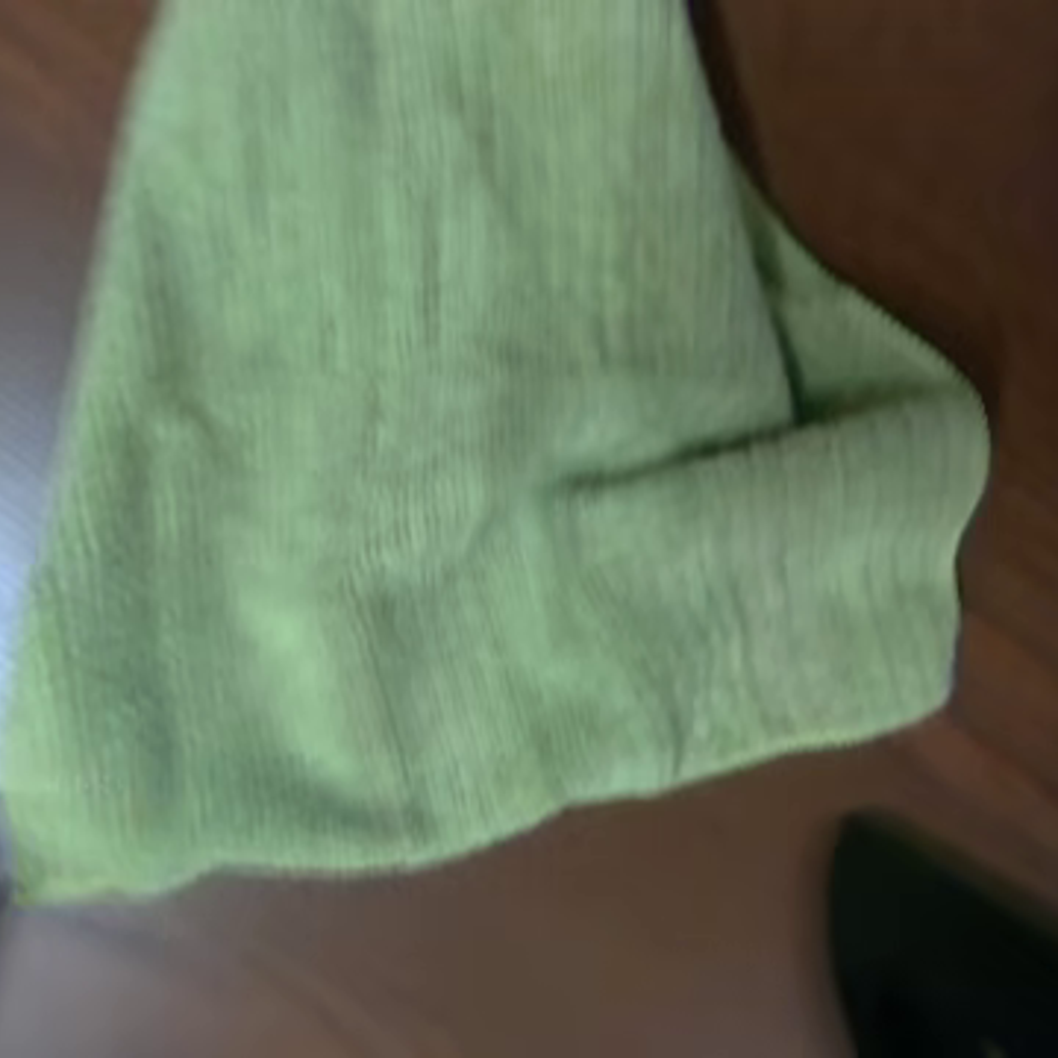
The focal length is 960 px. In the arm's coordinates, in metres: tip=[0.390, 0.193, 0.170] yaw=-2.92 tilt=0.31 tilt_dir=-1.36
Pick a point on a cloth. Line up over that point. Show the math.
Cloth: pixel (524, 471)
Where the gripper would land: (403, 575)
Offset right in the image ≈ 0.033 m
Offset up in the image ≈ 0.030 m
Image right, in the arm's axes = (cos(yaw), sin(yaw)) = (cos(-2.92), sin(-2.92)) = (-0.976, -0.220)
Image up, in the arm's axes = (-sin(yaw), cos(yaw)) = (0.220, -0.976)
Move = offset right * image right + offset up * image up = 0.033 * (-0.976, -0.220) + 0.030 * (0.220, -0.976) = (-0.026, -0.037) m
Target = tip + move = (0.390, 0.193) + (-0.026, -0.037) = (0.364, 0.156) m
Distance to move = sqrt((-0.026)^2 + (-0.037)^2) = 0.045 m
Lined up to begin with (within 0.02 m)? 0.045 >= 0.02, so no
